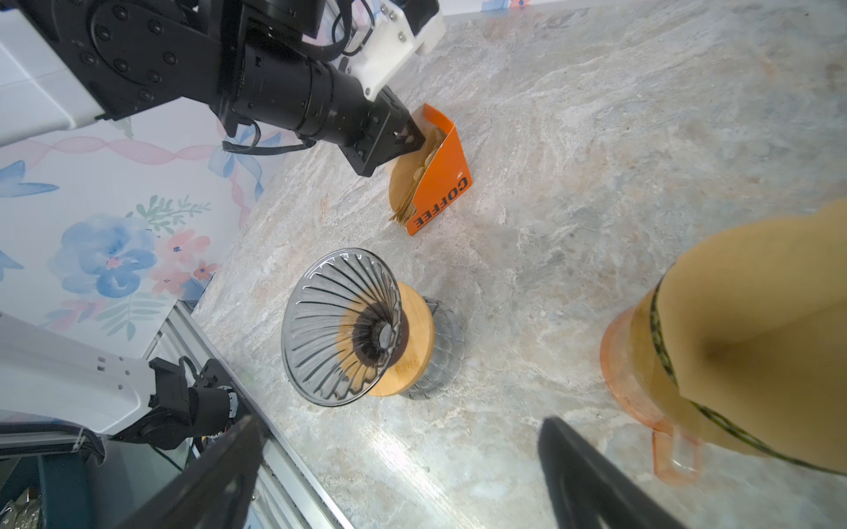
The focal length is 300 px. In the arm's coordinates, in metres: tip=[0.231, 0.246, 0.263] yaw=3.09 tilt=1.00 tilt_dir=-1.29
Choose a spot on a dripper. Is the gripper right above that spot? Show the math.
Dripper: at (341, 327)
Where the gripper would land: (509, 421)
Gap right in the image ≈ -0.121 m
Gap up in the image ≈ 0.075 m
Image right, in the arm's axes = (cos(yaw), sin(yaw)) = (cos(3.09), sin(3.09)) = (-0.999, 0.052)
Image up, in the arm's axes = (-sin(yaw), cos(yaw)) = (-0.052, -0.999)
Move = gap right × image right + gap up × image up = -0.121 × (-0.999, 0.052) + 0.075 × (-0.052, -0.999) = (0.117, -0.081) m
Target = tip + move = (0.231, 0.246) + (0.117, -0.081) = (0.348, 0.165) m
Length of the move = √(0.117² + (-0.081)²) = 0.142 m
Lined up (within 0.02 m)? 0.142 ≥ 0.02, so no
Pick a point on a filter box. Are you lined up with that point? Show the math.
Filter box: at (440, 183)
Where the gripper would land: (509, 421)
Gap right in the image ≈ -0.035 m
Gap up in the image ≈ 0.248 m
Image right, in the arm's axes = (cos(yaw), sin(yaw)) = (cos(3.09), sin(3.09)) = (-0.999, 0.052)
Image up, in the arm's axes = (-sin(yaw), cos(yaw)) = (-0.052, -0.999)
Move = gap right × image right + gap up × image up = -0.035 × (-0.999, 0.052) + 0.248 × (-0.052, -0.999) = (0.022, -0.250) m
Target = tip + move = (0.231, 0.246) + (0.022, -0.250) = (0.253, -0.004) m
Length of the move = √(0.022² + (-0.250)²) = 0.251 m
Lined up (within 0.02 m)? 0.251 ≥ 0.02, so no
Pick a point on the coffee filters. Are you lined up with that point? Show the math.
Coffee filters: at (408, 183)
Where the gripper would land: (509, 421)
Gap right in the image ≈ -0.079 m
Gap up in the image ≈ 0.264 m
Image right, in the arm's axes = (cos(yaw), sin(yaw)) = (cos(3.09), sin(3.09)) = (-0.999, 0.052)
Image up, in the arm's axes = (-sin(yaw), cos(yaw)) = (-0.052, -0.999)
Move = gap right × image right + gap up × image up = -0.079 × (-0.999, 0.052) + 0.264 × (-0.052, -0.999) = (0.065, -0.268) m
Target = tip + move = (0.231, 0.246) + (0.065, -0.268) = (0.296, -0.022) m
Length of the move = √(0.065² + (-0.268)²) = 0.276 m
Lined up (within 0.02 m)? 0.276 ≥ 0.02, so no
